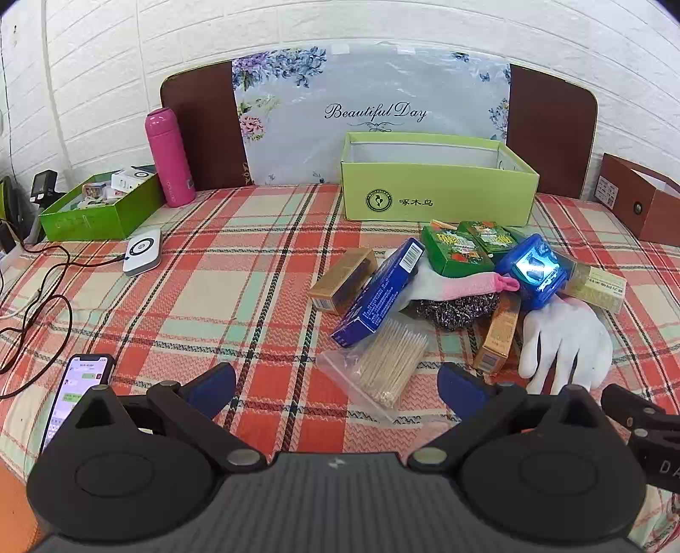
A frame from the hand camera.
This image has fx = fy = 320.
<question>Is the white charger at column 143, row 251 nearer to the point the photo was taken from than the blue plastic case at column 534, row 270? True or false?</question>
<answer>false</answer>
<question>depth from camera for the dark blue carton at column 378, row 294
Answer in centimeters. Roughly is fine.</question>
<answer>25 cm</answer>
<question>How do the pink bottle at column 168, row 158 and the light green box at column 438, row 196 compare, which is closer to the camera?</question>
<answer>the light green box</answer>
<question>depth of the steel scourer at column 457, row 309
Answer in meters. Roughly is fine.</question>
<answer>0.26 m</answer>
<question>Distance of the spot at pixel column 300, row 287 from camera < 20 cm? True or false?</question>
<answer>false</answer>
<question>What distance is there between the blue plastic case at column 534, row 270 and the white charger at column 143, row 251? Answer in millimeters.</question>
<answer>485 mm</answer>
